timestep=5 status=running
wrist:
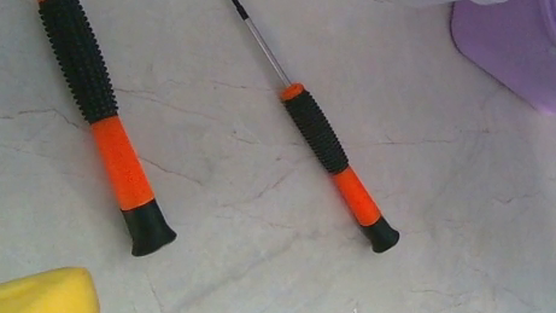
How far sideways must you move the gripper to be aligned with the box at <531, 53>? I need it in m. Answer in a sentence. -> The lateral move that lines the hand up with the box at <531, 53> is 0.119 m to the right.
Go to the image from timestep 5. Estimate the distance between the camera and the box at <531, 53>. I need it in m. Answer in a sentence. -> The box at <531, 53> sits 0.281 m from the camera.
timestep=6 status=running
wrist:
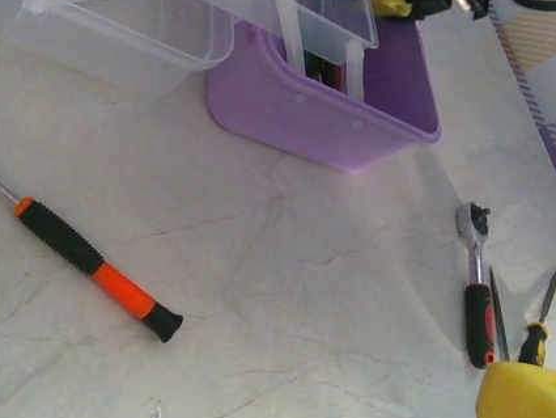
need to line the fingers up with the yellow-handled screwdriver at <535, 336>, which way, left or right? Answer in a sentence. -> The lateral correction needed for the yellow-handled screwdriver at <535, 336> is to the right.
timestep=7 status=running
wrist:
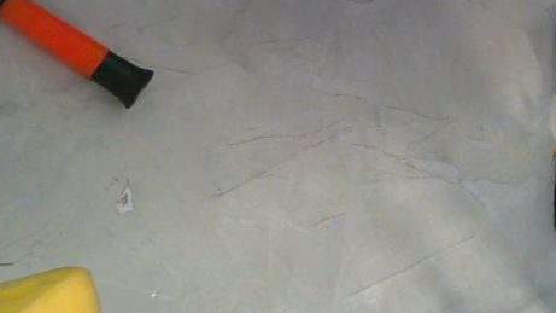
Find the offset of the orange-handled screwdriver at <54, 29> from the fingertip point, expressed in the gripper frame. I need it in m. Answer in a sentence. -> The displacement from the fingertips to the orange-handled screwdriver at <54, 29> in the end-effector frame is 0.089 m to the left, 0.031 m up and 0.080 m forward.
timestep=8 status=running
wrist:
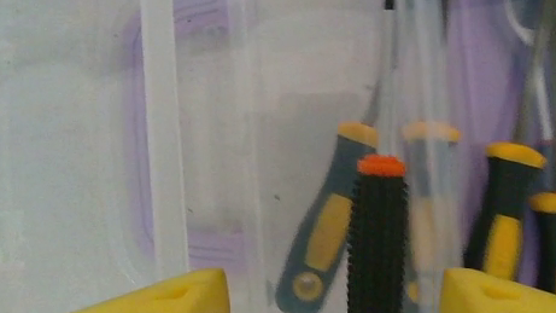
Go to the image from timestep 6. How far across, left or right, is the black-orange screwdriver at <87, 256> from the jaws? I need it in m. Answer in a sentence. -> Relative to the jaws, the side-to-side position of the black-orange screwdriver at <87, 256> is 0.060 m to the left.
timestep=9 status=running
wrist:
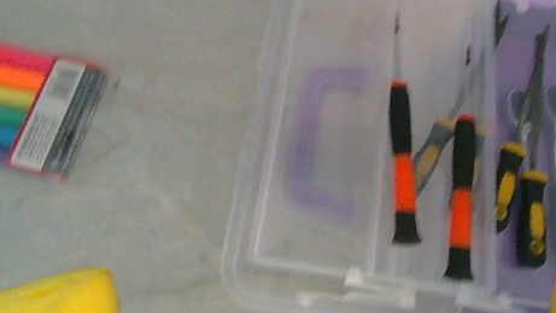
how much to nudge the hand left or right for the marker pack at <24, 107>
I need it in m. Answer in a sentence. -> Lining my fingers up with the marker pack at <24, 107> takes a sideways move of 0.230 m to the left.
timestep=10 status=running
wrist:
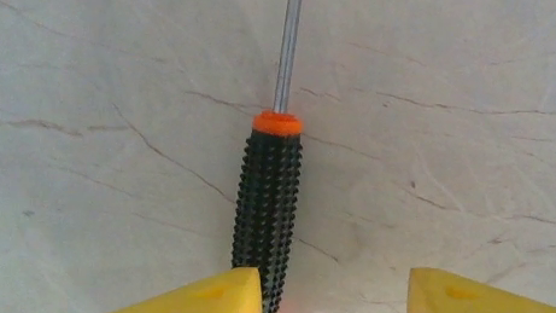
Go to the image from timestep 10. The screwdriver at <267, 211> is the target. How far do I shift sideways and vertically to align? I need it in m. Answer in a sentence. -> The planar move that aligns the end effector with the screwdriver at <267, 211> is 0.014 m to the left and 0.009 m up.
